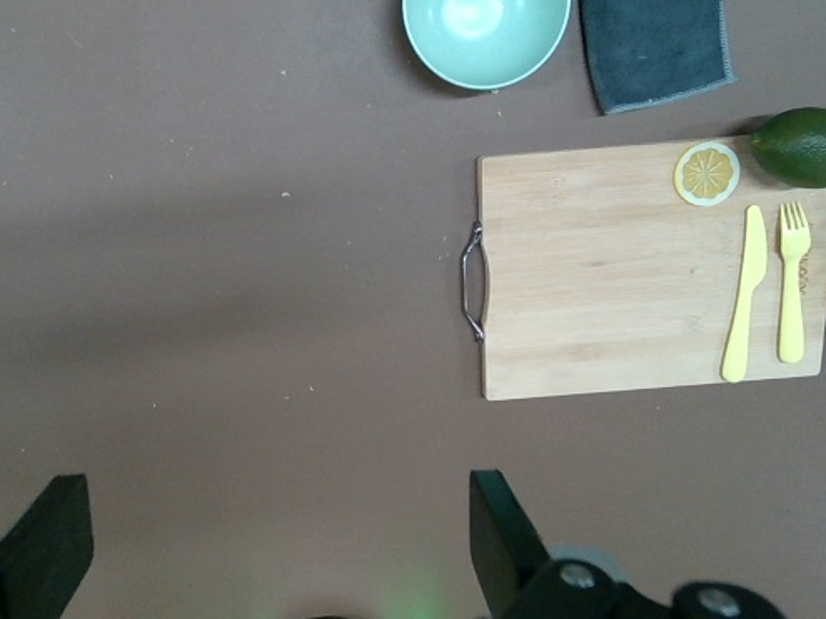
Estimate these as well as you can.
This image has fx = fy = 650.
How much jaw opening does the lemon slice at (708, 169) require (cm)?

5.9 cm

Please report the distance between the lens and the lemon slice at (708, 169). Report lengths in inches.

22.8 in

